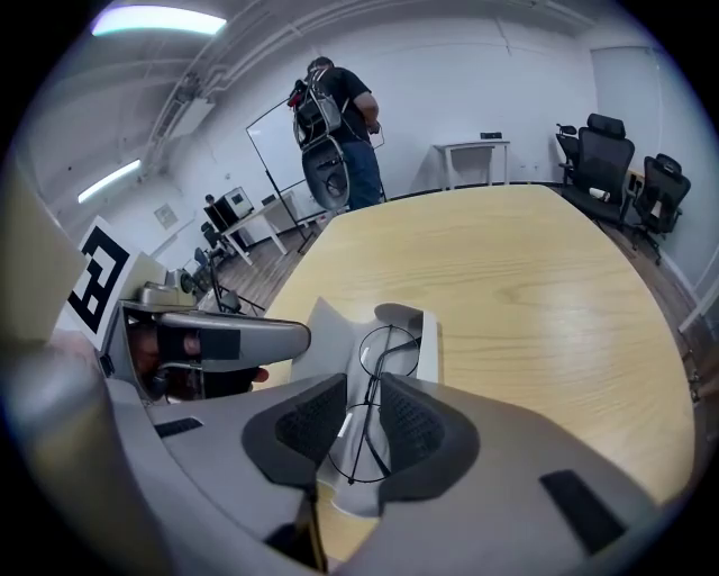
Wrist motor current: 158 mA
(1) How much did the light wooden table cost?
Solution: I can't tell the table's price from a photo.
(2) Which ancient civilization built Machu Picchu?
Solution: The Inca.
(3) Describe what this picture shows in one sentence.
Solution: A gripper reaches toward a pair of thin-framed glasses in a grey and white holder on a light wooden table, while a person wearing a backpack stands in the office-like room behind it.
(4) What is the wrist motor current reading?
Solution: The wrist motor current is 158 mA.
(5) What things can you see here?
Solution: I can see a gripper, thin-framed glasses, a wooden table, a person with a backpack, a whiteboard, black office chairs, a small white table, a black and white marker and ceiling lights.
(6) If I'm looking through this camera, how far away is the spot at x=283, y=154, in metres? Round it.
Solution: 1.7 m
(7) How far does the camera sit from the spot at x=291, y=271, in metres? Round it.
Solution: 2.1 m
